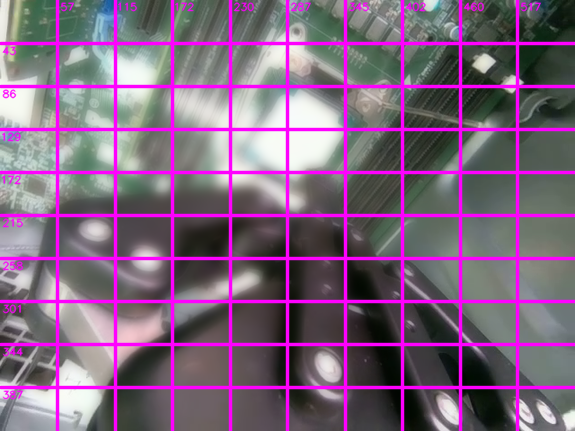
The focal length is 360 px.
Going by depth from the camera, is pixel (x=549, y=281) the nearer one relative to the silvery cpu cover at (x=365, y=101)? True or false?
true
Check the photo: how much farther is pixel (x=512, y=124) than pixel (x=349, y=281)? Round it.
Looks like 0.08 m.
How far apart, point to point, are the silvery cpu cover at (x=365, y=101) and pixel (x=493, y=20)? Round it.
It comes to 0.07 m.
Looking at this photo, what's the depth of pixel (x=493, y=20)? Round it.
It's 0.18 m away.
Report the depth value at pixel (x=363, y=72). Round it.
Depth: 0.19 m.
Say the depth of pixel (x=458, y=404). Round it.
Depth: 0.07 m.
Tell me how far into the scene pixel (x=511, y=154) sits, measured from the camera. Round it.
Maybe 0.19 m.
